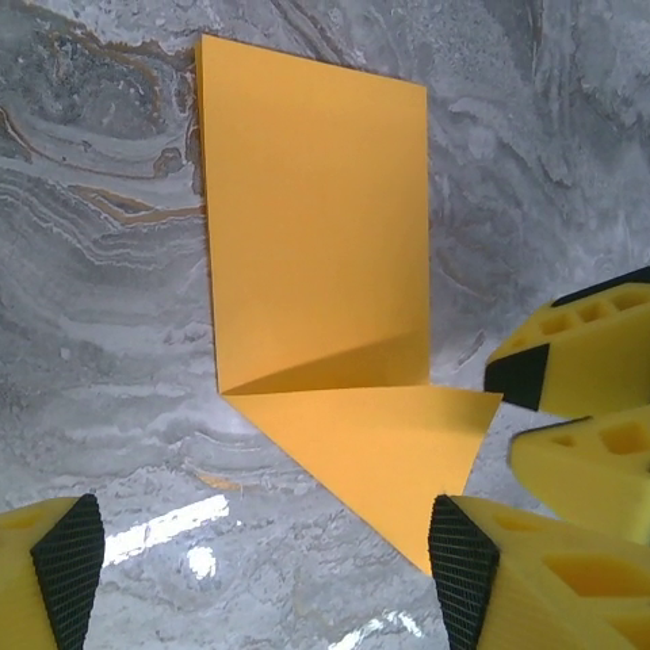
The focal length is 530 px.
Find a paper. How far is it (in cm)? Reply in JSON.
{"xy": [316, 145], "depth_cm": 16.9}
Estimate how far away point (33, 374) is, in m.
0.122
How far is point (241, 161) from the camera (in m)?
0.154
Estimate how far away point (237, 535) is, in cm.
15.8
